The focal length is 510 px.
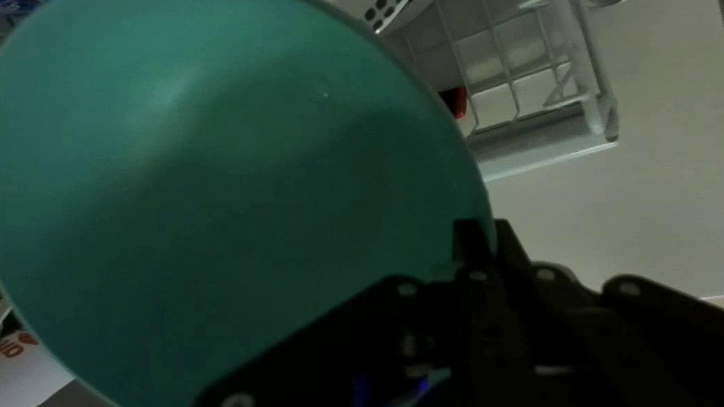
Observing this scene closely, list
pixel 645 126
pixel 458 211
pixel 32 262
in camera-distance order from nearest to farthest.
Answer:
pixel 458 211 → pixel 32 262 → pixel 645 126

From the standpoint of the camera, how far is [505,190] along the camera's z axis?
1.437ft

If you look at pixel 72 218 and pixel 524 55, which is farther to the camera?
pixel 524 55

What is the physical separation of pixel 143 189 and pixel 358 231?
3.58 inches

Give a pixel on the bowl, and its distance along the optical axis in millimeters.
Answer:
[217, 191], 224 millimeters

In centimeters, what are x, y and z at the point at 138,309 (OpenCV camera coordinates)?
(-9.2, 4.4, 21.6)

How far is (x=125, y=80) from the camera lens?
0.19 meters

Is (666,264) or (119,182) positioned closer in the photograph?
(119,182)

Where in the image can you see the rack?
(584, 59)

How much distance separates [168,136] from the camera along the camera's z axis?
0.695 ft

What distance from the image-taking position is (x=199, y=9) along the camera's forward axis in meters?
0.16

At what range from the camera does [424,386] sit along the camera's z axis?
123 millimetres

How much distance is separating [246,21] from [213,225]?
0.313ft

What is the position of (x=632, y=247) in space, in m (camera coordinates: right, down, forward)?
(0.224, 0.036, 0.411)

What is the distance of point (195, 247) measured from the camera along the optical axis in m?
0.23

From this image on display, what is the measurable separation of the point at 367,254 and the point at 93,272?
0.11 m

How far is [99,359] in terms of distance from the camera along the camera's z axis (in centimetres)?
20.4

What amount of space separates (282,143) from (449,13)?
250mm

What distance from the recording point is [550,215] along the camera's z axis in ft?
1.41
